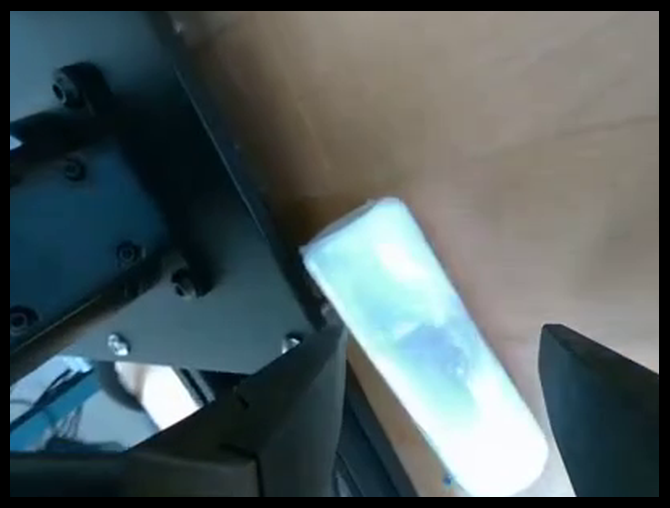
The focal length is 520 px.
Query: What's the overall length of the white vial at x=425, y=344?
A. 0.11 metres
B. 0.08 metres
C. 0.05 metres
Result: B
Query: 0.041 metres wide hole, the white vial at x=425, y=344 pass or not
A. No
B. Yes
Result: B
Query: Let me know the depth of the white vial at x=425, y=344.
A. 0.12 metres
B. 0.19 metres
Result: A
